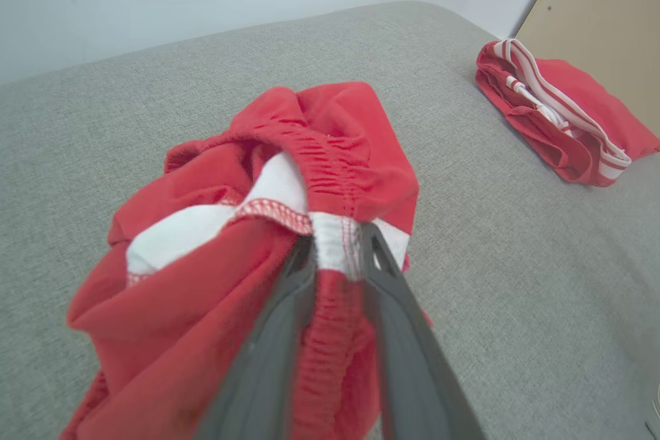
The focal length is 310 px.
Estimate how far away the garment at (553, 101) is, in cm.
27.3
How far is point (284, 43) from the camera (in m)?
0.301
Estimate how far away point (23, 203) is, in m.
0.154
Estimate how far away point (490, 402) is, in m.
0.152
